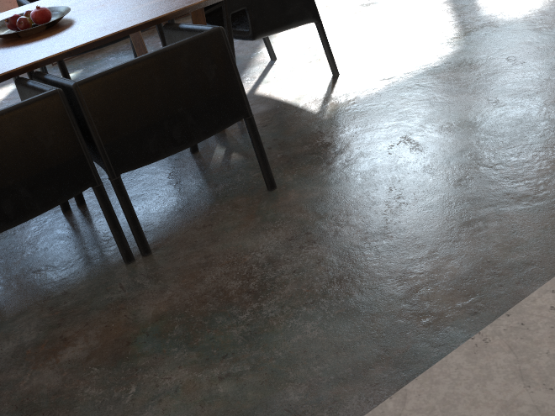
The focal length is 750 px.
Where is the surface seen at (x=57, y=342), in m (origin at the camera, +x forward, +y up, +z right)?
(2.69, -0.49, -0.79)

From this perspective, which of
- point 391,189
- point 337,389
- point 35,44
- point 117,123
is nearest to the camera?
point 337,389

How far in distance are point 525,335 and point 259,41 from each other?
484cm

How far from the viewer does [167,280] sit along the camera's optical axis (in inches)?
114

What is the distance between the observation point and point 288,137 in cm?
387

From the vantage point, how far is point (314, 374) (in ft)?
7.43

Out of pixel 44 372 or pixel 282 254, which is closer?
pixel 44 372

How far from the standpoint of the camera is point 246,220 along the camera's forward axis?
10.5 ft

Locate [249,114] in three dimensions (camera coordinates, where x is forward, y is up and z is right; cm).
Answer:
(327, 40, -12)

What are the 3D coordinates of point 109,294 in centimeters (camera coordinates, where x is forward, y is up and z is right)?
(290, -34, -65)

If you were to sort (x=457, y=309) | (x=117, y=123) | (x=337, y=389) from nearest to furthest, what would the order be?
(x=337, y=389), (x=457, y=309), (x=117, y=123)

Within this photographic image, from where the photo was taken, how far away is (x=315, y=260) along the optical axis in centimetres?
281

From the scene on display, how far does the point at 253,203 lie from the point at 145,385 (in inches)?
45.2

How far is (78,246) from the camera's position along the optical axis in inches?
130

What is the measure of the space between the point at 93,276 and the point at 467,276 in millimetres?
1489

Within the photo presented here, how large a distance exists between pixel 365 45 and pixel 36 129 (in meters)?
2.68

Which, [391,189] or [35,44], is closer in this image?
[391,189]

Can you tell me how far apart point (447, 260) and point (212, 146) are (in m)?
1.71

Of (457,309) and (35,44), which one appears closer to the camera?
(457,309)

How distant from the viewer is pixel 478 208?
2.90m

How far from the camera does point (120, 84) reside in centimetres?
295

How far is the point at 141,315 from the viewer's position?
2.73 meters

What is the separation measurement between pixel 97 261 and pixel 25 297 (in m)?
0.32
